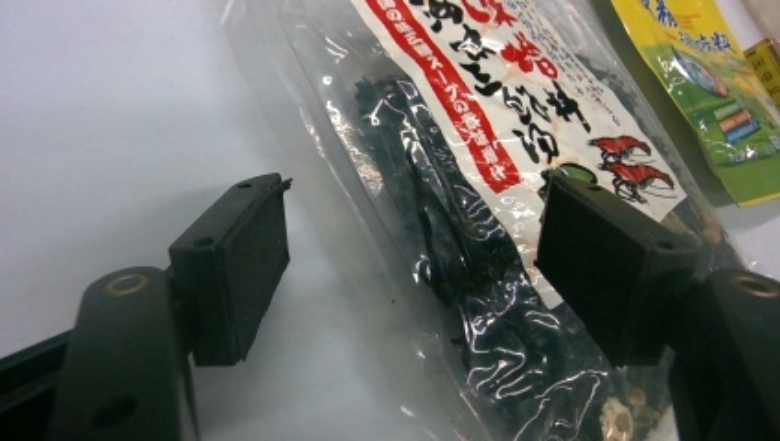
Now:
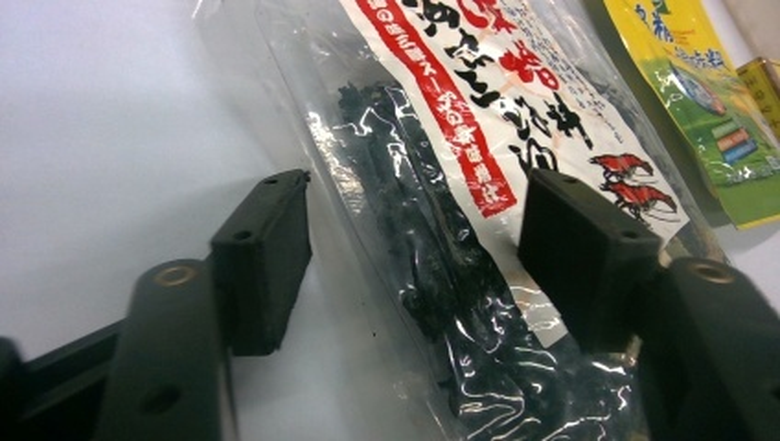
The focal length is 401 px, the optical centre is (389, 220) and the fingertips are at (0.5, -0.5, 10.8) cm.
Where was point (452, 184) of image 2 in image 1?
[462, 165]
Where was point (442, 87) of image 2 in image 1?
[448, 79]
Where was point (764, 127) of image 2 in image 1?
[769, 108]
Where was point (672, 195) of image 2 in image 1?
[670, 173]
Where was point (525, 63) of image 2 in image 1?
[525, 54]
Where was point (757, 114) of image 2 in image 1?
[762, 95]
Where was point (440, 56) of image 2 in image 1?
[446, 50]
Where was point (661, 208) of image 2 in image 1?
[658, 185]
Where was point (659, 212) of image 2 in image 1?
[655, 188]
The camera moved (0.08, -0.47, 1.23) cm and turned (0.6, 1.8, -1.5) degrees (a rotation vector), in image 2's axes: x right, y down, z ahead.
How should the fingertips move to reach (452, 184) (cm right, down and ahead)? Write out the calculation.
Same point in image 1: (462, 165)
Lens distortion: small
With the camera's turn undone = (462, 165) rotated by (-0.6, -1.8, 1.5) degrees = (450, 171)
Shift in y = 171 - 184 = -13 px
Pixels from centre = 171 - 220 = -49 px
Depth = (focal length * move down - pixels from centre * move ahead) / shift = (401 * (-0.47) - (-49) * 1.23) / (-13) = (-188.47 - (-60.27)) / (-13) = -128.2 / (-13) = 9.9 cm
Right of the camera = (x - centre x) * depth / focal length = (452 - 389) * 9.9 / 401 = 1.6 cm
Down from the camera = (y - centre y) * depth / focal length = (184 - 220) * 9.9 / 401 = -0.9 cm
From the fingertips = (right, down, depth) - fingertips = (1.6, -0.9, 9.9) - (0.5, -0.5, 10.8) = (1.1, -0.4, -0.9) cm
Would closing now pinch that exact spot? yes
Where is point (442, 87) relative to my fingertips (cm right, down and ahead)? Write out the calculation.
Same point in image 1: (448, 79)
Lens distortion: small
With the camera's turn undone = (448, 79) rotated by (-0.6, -1.8, 1.5) degrees = (439, 86)
Shift in x = 439 - 442 = -3 px, too small to triangulate
Estimated depth ~ 11.5 cm
Right of the camera = (x - centre x) * depth / focal length = (442 - 389) * 11.5 / 401 = 1.5 cm
Down from the camera = (y - centre y) * depth / focal length = (87 - 220) * 11.5 / 401 = -3.8 cm
From the fingertips = (right, down, depth) - fingertips = (1.5, -3.8, 11.5) - (0.5, -0.5, 10.8) = (1.0, -3.3, 0.7) cm
Would closing now pinch that exact spot? no
